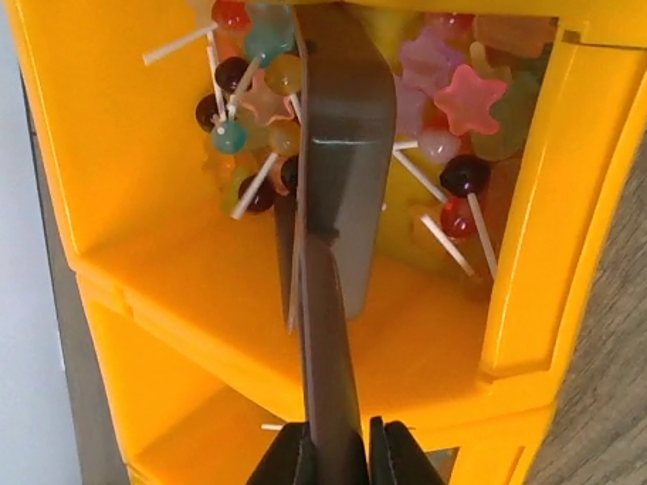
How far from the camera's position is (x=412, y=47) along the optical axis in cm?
17.2

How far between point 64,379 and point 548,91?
60.3 cm

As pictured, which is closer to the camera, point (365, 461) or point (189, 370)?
point (365, 461)

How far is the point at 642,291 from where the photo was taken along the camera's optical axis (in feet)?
0.546

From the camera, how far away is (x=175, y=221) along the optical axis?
0.242m

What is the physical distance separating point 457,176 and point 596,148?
61 millimetres

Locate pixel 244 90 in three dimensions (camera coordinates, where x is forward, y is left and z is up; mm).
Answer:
(209, 29, 57)

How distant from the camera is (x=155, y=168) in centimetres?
22.7

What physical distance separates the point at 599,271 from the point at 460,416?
0.215ft

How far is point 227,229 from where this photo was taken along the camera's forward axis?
24.1 centimetres

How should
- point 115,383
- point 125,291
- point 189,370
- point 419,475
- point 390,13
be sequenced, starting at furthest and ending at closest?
point 189,370, point 115,383, point 125,291, point 390,13, point 419,475

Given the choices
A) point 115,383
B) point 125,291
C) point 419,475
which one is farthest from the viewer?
point 115,383

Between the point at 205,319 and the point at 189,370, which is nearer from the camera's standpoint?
the point at 205,319

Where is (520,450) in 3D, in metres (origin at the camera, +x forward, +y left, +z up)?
(0.168, -0.061, -0.064)

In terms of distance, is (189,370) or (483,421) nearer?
(483,421)

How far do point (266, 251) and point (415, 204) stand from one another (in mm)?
63

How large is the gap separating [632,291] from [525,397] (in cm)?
5.0

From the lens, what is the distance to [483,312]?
0.607 feet

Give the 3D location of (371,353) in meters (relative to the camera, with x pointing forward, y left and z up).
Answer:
(0.167, -0.014, -0.034)

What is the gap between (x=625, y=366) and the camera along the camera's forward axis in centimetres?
17.9

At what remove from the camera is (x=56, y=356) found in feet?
1.840

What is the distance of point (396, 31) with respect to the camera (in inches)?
7.01
